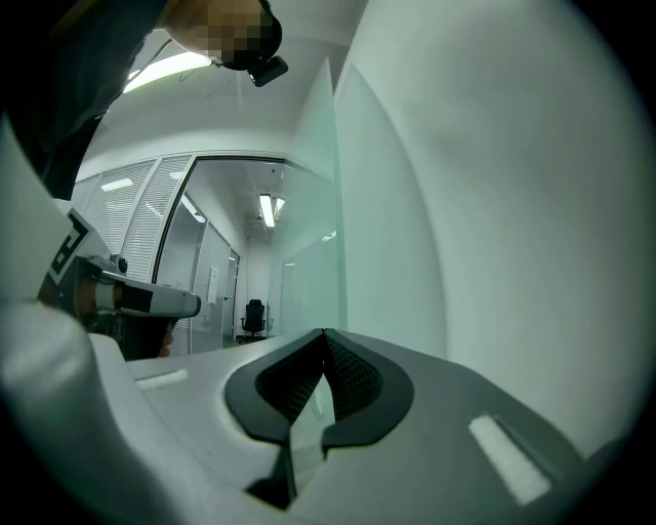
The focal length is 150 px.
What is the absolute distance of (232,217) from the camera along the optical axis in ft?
9.06

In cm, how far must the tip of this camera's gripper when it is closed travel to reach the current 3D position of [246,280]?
414.7

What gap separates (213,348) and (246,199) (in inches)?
115.67

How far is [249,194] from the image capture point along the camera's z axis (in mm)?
2864

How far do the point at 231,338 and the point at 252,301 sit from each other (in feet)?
3.36

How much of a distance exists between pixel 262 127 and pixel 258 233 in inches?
126.89

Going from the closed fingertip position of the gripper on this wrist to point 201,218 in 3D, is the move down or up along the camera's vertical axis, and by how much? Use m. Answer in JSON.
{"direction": "up", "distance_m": 0.577}

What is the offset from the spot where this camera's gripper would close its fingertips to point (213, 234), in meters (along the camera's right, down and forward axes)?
(-1.814, -0.433, 1.991)

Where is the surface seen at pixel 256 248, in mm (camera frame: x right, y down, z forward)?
(-1949, -263, 3925)

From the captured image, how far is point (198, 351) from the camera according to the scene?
5.176 ft

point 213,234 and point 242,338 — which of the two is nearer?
point 213,234

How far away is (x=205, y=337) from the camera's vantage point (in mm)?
1824

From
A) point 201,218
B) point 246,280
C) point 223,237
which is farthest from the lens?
point 246,280

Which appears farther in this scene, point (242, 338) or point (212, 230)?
point (242, 338)

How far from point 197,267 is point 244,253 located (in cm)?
214.3

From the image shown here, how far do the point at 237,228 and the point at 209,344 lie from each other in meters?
2.36

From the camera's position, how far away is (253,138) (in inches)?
39.60

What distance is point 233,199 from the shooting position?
8.709ft

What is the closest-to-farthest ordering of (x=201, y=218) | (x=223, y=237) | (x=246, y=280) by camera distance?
(x=201, y=218), (x=223, y=237), (x=246, y=280)

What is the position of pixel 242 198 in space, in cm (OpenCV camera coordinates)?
(-184.4, -127.2, 291.7)

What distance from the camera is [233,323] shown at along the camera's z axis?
323.5cm

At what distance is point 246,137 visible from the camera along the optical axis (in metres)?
0.99

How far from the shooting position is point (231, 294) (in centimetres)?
313.6

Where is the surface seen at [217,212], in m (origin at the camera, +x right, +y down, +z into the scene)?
(-1.786, -0.731, 2.118)

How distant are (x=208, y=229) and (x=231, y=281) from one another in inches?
63.53

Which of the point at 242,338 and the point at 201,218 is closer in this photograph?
the point at 201,218
